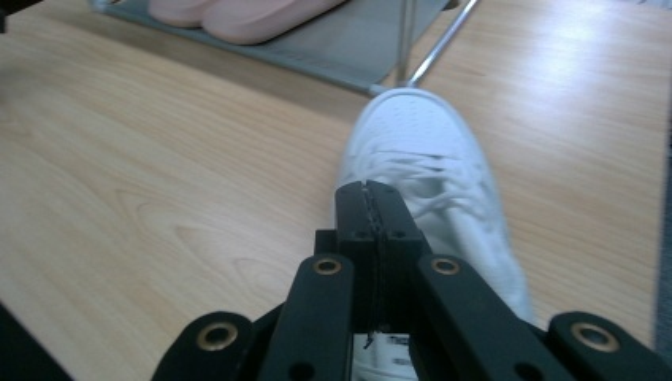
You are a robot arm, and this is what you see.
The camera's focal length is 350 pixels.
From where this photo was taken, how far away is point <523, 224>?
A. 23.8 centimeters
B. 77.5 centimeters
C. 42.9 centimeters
A. 23.8 centimeters
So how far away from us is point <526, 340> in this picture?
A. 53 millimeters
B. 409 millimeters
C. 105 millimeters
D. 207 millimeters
A. 53 millimeters
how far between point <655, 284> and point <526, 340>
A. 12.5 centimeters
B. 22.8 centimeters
B. 22.8 centimeters
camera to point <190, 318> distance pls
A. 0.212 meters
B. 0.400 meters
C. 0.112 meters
A. 0.212 meters
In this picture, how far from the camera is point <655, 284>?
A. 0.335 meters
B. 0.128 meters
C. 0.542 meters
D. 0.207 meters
D. 0.207 meters
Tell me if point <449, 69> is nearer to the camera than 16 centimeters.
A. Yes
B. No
B. No
